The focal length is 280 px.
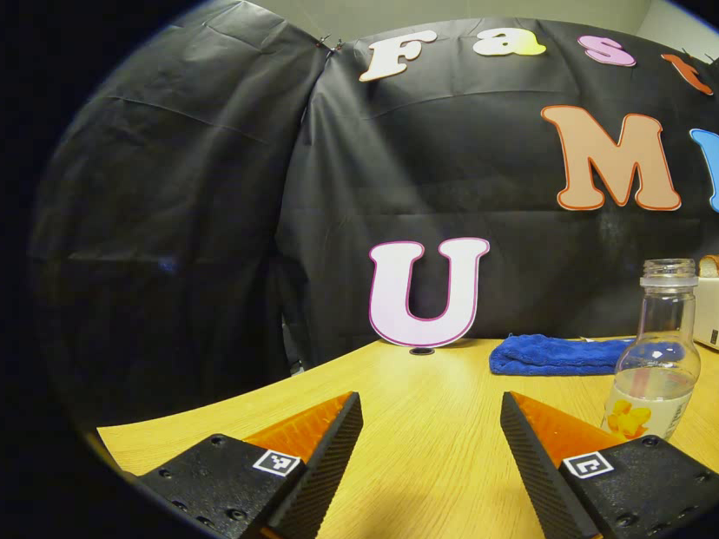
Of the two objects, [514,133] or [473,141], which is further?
[473,141]

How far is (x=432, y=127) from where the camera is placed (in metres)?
0.681

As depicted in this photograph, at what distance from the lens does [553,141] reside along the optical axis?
496mm

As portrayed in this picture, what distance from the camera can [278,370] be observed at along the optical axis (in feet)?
2.658

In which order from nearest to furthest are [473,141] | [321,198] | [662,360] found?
[662,360]
[473,141]
[321,198]

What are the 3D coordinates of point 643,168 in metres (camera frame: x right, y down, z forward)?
(0.650, -0.301, 0.362)

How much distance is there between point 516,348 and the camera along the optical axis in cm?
41.0

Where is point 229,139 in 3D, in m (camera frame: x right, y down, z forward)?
(-0.385, -0.391, 0.631)

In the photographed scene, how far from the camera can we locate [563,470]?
0.154 ft

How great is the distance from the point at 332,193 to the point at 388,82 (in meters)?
0.483

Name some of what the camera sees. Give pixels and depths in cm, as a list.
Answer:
- tabletop (418,392): 36.6 cm

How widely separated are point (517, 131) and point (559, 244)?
35.2cm

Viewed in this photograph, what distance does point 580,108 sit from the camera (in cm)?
42.3

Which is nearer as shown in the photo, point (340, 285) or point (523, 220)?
point (523, 220)

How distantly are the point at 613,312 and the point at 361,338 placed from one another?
2.255ft

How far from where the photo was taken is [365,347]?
657mm

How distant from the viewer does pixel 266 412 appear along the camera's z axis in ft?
1.003

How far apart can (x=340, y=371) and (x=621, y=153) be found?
2.775 ft
